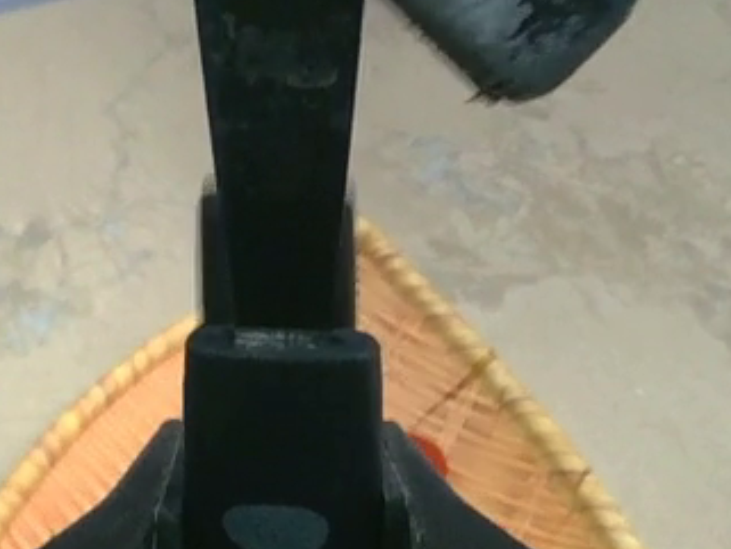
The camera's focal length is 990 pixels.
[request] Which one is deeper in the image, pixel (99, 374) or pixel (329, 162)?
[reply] Pixel (99, 374) is farther.
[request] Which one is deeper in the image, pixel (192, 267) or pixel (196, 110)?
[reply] Pixel (196, 110) is farther.
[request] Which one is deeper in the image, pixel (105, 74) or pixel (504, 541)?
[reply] Pixel (105, 74) is farther.
